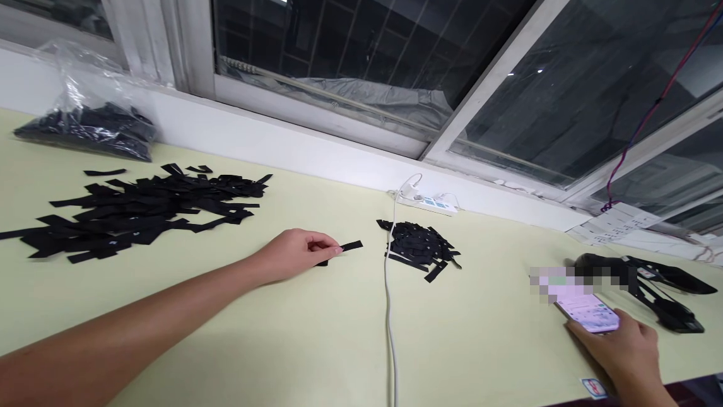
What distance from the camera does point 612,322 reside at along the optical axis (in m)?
0.361

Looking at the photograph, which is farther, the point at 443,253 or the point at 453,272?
the point at 443,253

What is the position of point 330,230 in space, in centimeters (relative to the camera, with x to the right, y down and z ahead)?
(-6.3, 7.7, 42.3)

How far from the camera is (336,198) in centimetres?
53.7

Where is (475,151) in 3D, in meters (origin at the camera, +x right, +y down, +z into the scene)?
(0.549, -0.325, 0.964)

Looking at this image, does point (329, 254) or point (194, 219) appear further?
point (194, 219)

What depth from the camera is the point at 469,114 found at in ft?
1.891

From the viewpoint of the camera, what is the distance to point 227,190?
417 millimetres

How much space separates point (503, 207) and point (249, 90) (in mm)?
1024

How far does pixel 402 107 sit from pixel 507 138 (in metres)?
1.072

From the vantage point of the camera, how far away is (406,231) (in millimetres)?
467

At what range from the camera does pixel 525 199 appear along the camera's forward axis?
848 mm

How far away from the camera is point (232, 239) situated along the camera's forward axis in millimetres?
327

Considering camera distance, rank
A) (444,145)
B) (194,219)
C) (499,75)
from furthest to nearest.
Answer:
(444,145) → (499,75) → (194,219)

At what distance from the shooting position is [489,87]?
0.525 metres

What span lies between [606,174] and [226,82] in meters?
1.394

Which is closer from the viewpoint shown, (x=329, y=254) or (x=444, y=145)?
(x=329, y=254)

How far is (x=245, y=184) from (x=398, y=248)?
1.254 feet

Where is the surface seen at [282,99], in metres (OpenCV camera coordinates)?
(-0.215, -0.375, 0.579)

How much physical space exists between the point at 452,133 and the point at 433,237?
0.426m

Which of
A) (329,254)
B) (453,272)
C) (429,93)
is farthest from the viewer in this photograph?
(429,93)

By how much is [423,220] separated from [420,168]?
9.50 inches

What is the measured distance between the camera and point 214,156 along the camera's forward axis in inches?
21.57
